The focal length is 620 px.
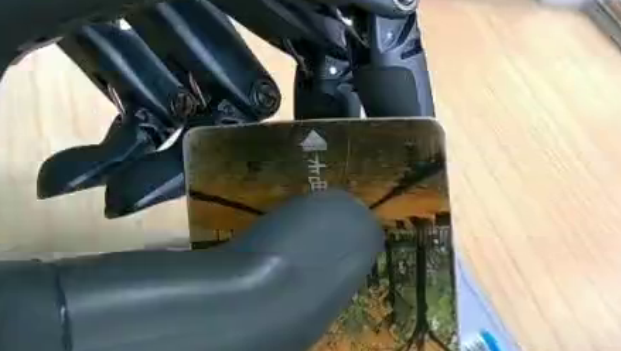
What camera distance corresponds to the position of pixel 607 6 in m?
0.428

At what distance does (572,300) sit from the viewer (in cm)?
24.8

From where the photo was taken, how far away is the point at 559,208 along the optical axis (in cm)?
28.4

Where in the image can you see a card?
[360, 306]

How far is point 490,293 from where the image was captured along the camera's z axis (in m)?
0.237

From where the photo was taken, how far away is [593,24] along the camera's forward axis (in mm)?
435

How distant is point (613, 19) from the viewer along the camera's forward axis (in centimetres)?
42.3

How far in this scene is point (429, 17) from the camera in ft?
1.184

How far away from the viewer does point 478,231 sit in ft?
0.841
